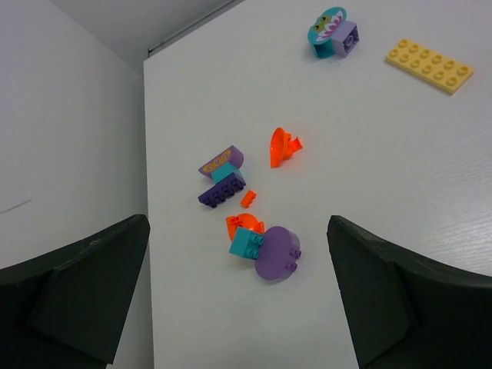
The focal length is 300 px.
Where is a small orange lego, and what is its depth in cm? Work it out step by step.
Location: (282, 147)
Edges: (272, 135), (288, 158)
Size in the image = √((288 - 272)² + (158 - 135)²) = 28 px
True size ≈ 4.0 cm
Distance = focal length × true size / size in the image = 300 × 4.0 / 28 = 42.9 cm
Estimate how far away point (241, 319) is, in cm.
38.0
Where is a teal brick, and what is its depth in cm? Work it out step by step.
Location: (247, 242)
Edges: (242, 257), (251, 231)
Size in the image = √((251 - 242)² + (257 - 231)²) = 28 px
True size ≈ 3.0 cm
Distance = focal length × true size / size in the image = 300 × 3.0 / 28 = 32.1 cm
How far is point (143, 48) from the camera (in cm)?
67.3
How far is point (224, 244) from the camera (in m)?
0.42
